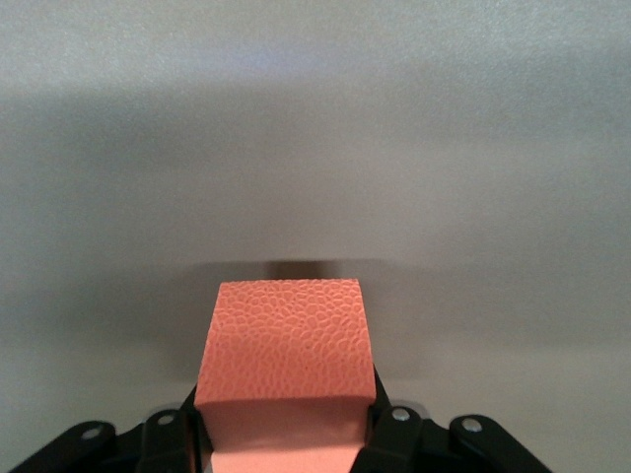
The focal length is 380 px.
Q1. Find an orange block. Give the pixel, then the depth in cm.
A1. (x=284, y=350), 12.6 cm

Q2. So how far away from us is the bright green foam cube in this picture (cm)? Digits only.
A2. can't see any bright green foam cube

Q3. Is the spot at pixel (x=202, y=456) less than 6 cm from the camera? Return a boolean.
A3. false

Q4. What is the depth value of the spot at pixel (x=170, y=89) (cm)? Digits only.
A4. 16.4

